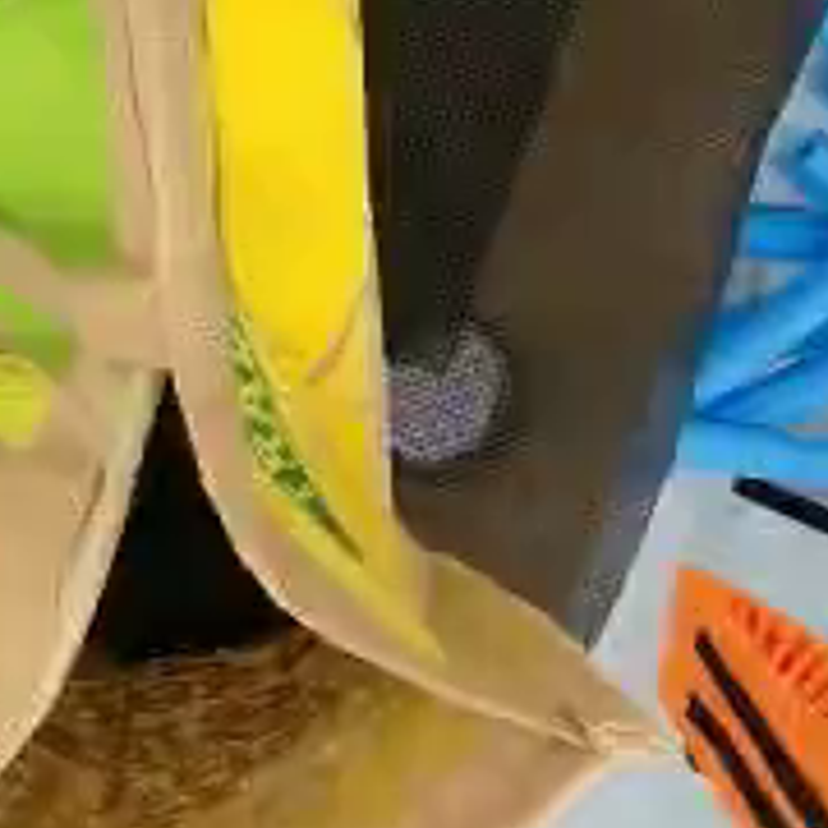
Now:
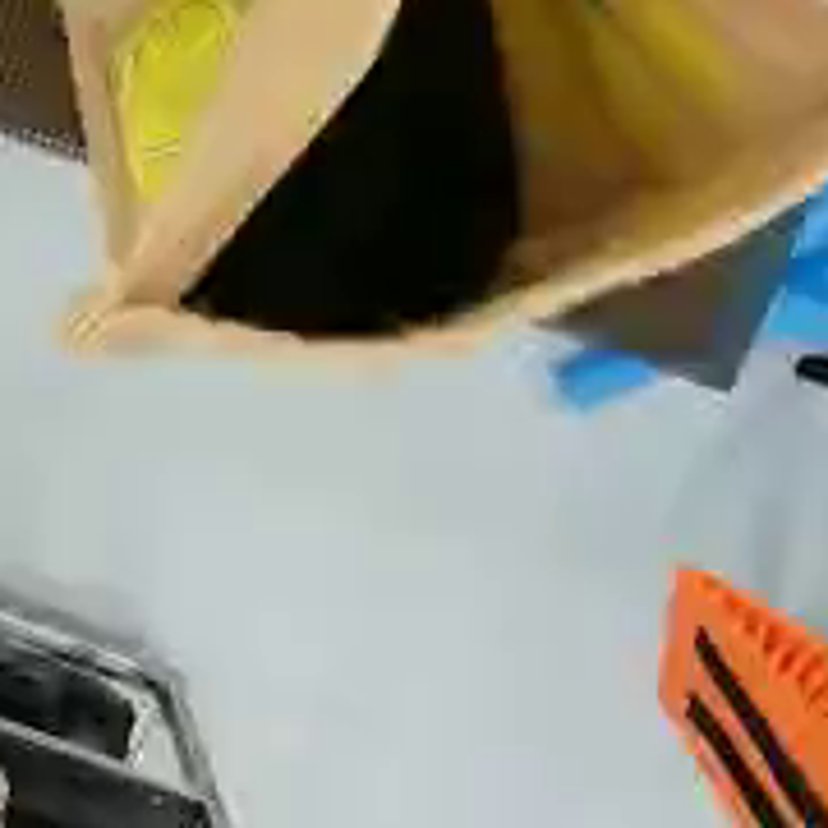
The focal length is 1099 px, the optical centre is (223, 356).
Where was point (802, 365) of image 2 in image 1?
[737, 485]
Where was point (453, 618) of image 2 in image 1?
hidden
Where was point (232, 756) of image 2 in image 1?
out of view
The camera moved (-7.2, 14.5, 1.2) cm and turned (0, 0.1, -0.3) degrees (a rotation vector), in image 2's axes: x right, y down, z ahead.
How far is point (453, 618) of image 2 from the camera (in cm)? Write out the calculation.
In image 1: hidden, so can't triangulate
Depth by eye ≈ 130.6 cm
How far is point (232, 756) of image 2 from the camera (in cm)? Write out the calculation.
In image 1: out of view, so can't triangulate
Depth by eye ≈ 128.0 cm
